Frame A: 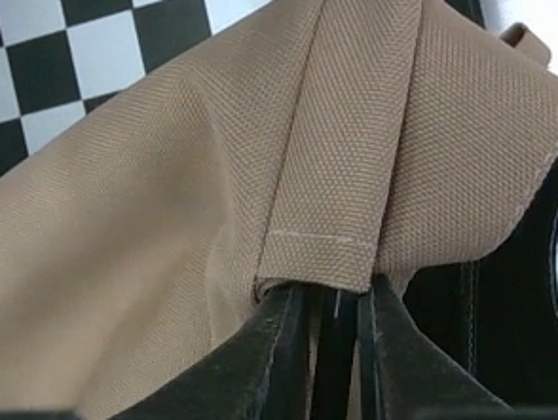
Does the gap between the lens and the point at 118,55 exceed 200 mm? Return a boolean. true
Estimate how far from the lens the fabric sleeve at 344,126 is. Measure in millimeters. roughly 129 mm
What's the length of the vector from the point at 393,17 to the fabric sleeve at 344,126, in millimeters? roughly 22 mm
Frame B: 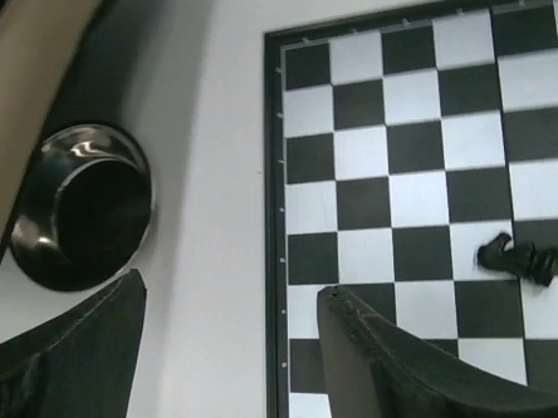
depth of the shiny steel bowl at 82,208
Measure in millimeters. roughly 409 mm
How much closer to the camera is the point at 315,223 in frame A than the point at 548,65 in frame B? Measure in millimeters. 197 mm
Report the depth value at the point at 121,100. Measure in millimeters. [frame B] roughly 428 mm
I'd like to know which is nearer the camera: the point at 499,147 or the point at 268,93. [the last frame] the point at 499,147
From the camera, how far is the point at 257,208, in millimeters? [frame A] roughly 134 mm
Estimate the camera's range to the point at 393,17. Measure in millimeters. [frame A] roughly 130 mm
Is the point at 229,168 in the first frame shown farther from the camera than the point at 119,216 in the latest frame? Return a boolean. false
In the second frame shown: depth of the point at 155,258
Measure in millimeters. roughly 385 mm
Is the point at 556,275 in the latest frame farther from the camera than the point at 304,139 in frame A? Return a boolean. true
